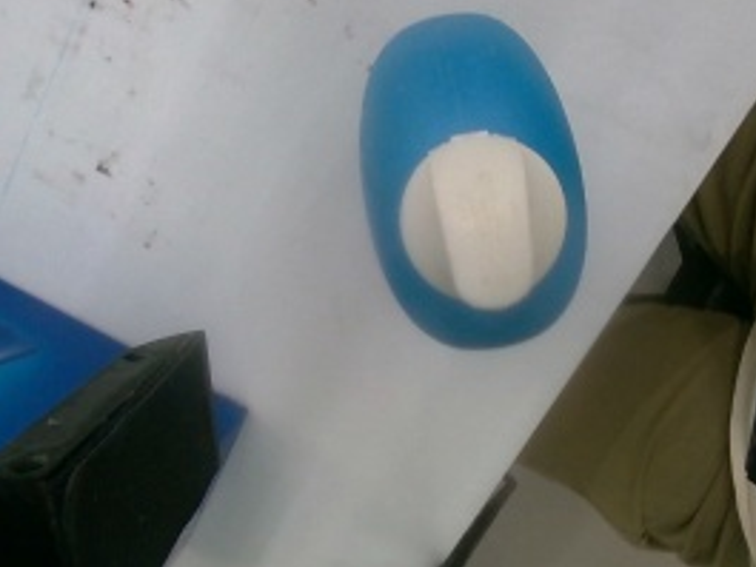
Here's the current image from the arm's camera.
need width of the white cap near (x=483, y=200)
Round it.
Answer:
Close to 3 cm.
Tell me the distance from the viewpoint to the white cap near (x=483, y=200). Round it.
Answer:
Its depth is about 11 cm.
